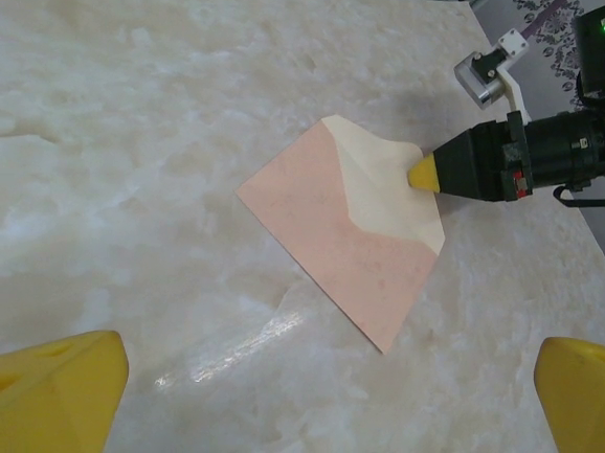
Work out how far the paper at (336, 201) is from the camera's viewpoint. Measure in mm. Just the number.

331

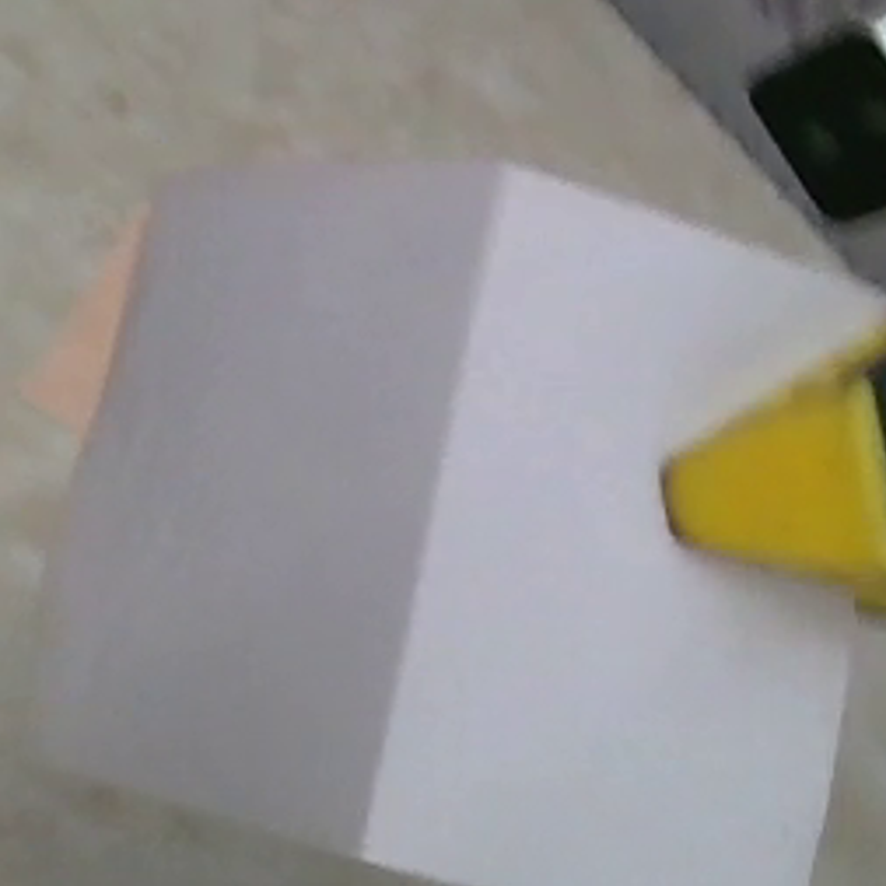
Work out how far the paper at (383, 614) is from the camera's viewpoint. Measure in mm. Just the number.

233

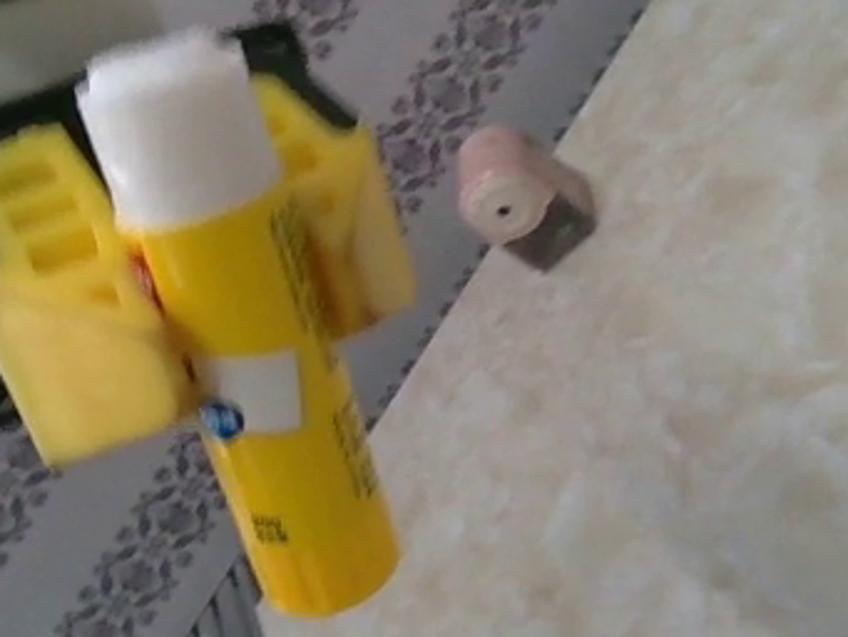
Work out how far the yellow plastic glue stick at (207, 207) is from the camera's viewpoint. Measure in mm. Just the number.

132

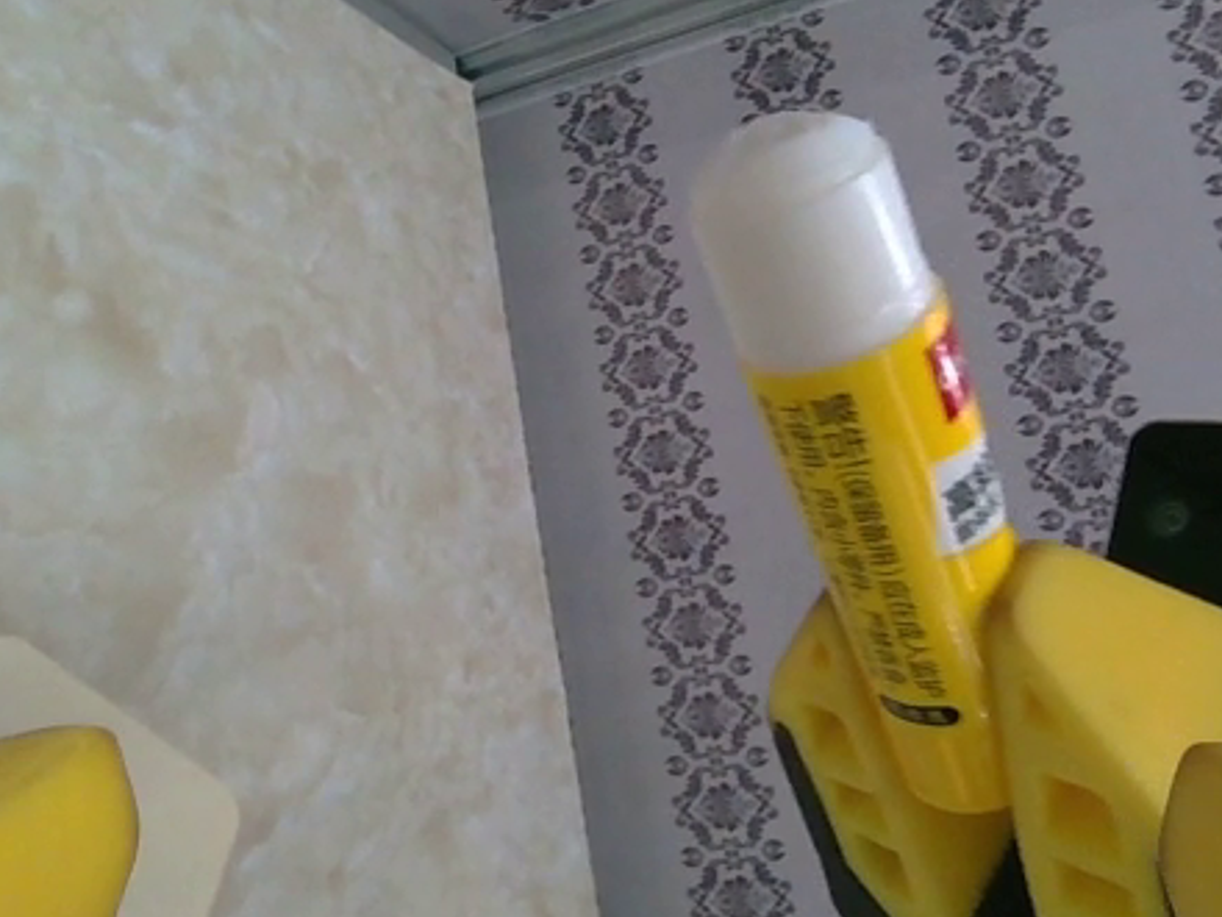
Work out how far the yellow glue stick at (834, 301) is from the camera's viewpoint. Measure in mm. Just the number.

117

